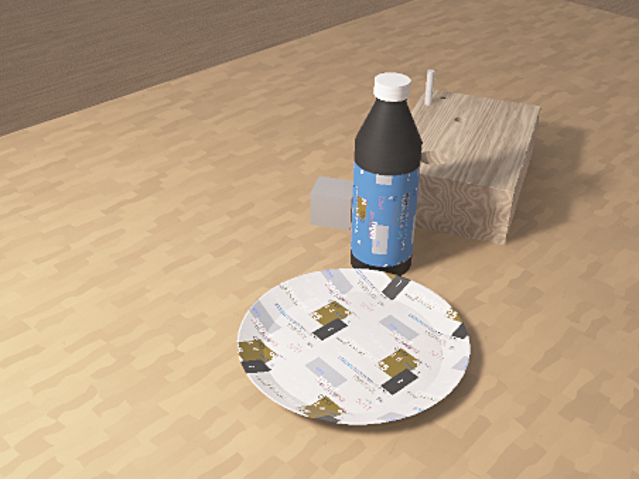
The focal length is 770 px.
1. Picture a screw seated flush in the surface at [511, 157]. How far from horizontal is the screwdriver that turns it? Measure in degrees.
90°.
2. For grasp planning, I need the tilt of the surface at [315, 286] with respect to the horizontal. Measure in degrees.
29°.
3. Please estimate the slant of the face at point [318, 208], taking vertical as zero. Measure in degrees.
0°.
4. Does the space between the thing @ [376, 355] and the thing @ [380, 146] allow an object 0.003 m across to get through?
Yes.
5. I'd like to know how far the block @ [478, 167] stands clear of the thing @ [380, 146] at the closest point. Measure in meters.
0.042 m.
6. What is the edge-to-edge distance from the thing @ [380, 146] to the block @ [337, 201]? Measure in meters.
0.031 m.
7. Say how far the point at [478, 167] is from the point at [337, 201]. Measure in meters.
0.147 m.
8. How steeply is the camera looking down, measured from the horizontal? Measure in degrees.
34°.
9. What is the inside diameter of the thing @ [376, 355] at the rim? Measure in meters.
0.188 m.
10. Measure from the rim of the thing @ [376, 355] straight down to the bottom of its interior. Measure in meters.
0.011 m.
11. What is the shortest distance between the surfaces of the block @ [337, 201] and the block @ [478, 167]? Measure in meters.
0.018 m.
